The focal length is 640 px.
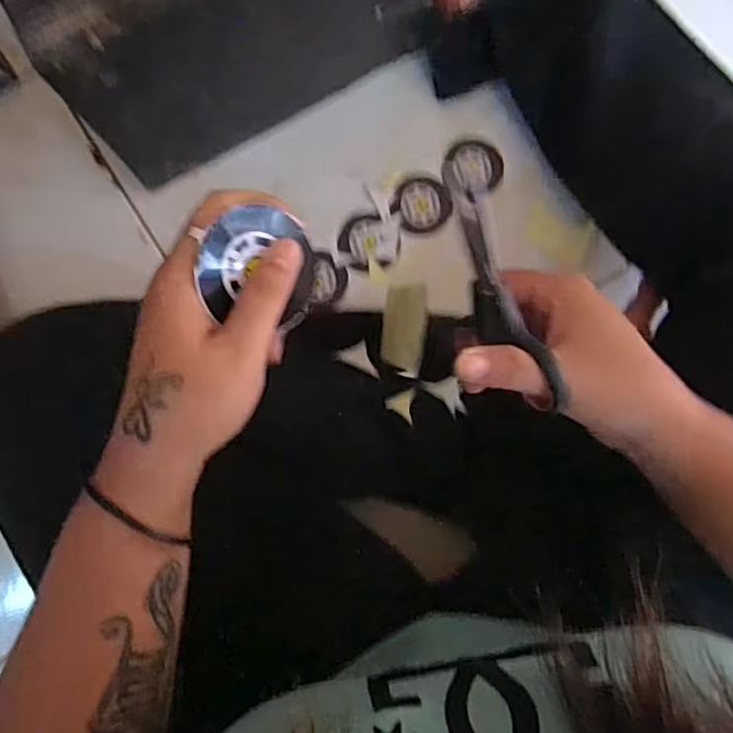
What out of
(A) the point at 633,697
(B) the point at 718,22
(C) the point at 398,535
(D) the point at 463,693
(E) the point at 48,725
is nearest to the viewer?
(A) the point at 633,697

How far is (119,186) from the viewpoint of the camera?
53.4 centimetres

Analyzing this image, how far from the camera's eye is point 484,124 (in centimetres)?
53.8

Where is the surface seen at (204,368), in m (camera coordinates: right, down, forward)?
(-0.062, 0.001, 0.246)

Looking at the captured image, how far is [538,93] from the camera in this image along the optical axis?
499 mm

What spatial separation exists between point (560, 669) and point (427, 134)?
0.432 meters

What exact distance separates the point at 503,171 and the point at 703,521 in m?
0.335

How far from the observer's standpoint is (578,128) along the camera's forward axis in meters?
0.486

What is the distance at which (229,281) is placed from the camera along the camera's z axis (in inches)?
10.39

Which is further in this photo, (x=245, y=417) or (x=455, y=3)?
(x=455, y=3)

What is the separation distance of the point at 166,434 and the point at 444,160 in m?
0.384

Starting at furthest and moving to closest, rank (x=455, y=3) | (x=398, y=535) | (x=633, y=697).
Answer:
(x=398, y=535) → (x=455, y=3) → (x=633, y=697)

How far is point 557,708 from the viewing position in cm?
23.0

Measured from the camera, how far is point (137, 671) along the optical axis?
286 millimetres

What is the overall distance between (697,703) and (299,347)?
0.355 m

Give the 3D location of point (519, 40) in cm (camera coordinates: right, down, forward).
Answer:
(11.7, -25.0, 49.3)

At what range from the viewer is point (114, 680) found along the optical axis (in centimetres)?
27.8

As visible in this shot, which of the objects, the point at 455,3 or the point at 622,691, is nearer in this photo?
the point at 622,691

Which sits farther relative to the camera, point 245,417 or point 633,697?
point 245,417

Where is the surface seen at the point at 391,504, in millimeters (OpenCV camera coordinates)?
(20, 107, 499)

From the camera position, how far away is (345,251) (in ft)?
1.776

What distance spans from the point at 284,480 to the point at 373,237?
21.4cm

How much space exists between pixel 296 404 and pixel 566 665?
0.994 ft
